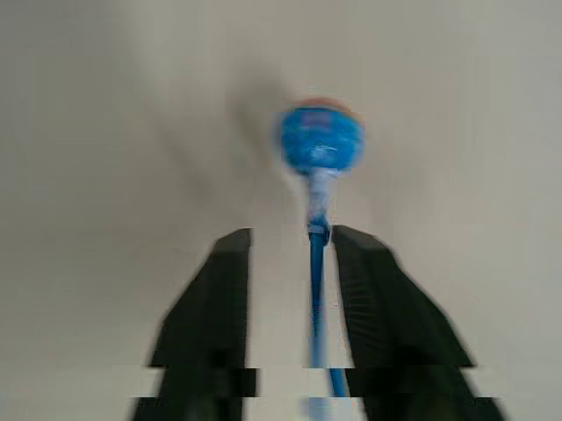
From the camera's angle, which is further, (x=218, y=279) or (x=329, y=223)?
(x=329, y=223)

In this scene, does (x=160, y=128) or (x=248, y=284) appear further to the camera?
(x=160, y=128)

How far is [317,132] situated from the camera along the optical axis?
0.10 m

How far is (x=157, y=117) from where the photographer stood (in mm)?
117

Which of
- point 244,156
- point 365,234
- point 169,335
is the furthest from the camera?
point 244,156

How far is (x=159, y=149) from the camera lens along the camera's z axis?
117 millimetres

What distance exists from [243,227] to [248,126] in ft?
0.12

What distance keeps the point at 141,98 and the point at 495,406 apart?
0.409 feet

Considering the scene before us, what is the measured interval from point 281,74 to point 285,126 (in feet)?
0.09

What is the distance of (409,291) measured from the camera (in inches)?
2.79

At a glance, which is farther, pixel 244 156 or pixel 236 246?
pixel 244 156

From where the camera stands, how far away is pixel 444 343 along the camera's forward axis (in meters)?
0.07

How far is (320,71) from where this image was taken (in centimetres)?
12.2

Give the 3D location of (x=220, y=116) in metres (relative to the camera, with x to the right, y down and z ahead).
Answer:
(-0.019, -0.032, 0.120)

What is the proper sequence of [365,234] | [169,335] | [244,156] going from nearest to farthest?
1. [169,335]
2. [365,234]
3. [244,156]

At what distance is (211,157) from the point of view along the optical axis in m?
0.12

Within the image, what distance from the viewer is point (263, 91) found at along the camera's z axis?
121 mm

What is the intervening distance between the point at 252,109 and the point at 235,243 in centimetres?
5.5

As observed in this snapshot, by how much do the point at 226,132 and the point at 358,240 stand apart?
6.1 centimetres

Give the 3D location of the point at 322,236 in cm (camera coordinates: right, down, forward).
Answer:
(1.4, 0.8, 10.2)

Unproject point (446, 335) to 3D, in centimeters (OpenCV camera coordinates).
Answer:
(3.3, 2.4, 6.6)

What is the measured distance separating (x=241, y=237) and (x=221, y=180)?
0.110 ft

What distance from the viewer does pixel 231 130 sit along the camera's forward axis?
0.12 meters
